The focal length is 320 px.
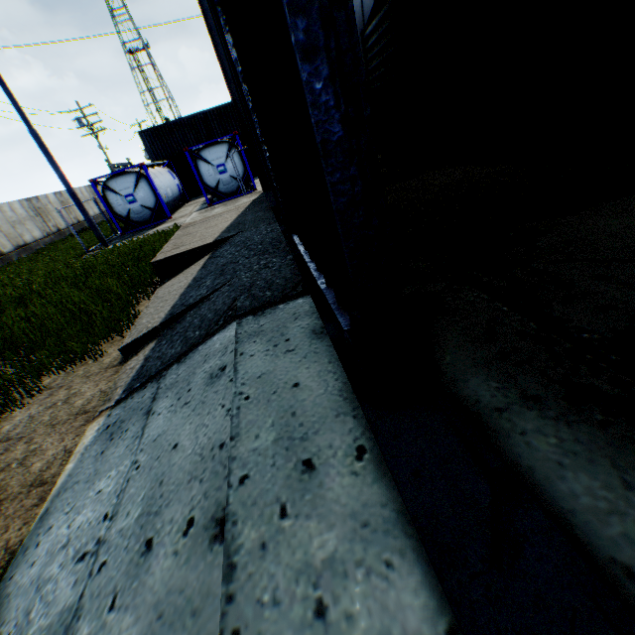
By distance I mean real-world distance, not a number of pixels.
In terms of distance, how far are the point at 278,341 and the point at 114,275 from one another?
27.0 ft

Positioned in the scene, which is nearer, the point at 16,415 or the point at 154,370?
the point at 154,370

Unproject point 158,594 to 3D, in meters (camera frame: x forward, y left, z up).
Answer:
(1.53, 0.77, -1.33)

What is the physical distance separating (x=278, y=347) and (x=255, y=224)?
557 cm

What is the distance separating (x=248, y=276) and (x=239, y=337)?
67.0 inches

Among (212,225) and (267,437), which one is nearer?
(267,437)

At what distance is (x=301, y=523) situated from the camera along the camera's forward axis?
1503mm

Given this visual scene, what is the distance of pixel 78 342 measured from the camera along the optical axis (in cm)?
551

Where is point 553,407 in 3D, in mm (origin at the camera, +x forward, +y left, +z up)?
(1645, -1221, -465)

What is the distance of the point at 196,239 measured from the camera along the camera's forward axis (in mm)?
8125

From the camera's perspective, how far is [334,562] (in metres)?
1.33

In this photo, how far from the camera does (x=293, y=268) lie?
4.43 m

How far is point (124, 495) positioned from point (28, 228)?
3004 cm

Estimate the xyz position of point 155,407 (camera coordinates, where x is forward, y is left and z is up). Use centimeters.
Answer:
(310, 158, -88)

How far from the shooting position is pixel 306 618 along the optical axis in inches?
47.4

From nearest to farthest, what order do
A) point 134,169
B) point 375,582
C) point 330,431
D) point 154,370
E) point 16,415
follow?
point 375,582, point 330,431, point 154,370, point 16,415, point 134,169

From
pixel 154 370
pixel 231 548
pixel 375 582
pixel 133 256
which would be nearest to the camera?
pixel 375 582

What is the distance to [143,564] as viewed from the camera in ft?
5.65

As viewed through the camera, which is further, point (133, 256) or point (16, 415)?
point (133, 256)

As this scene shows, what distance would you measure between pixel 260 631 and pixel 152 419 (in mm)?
2197

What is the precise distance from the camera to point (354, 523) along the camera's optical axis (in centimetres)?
144

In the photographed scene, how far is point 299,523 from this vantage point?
4.94ft

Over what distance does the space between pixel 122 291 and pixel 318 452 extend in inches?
295
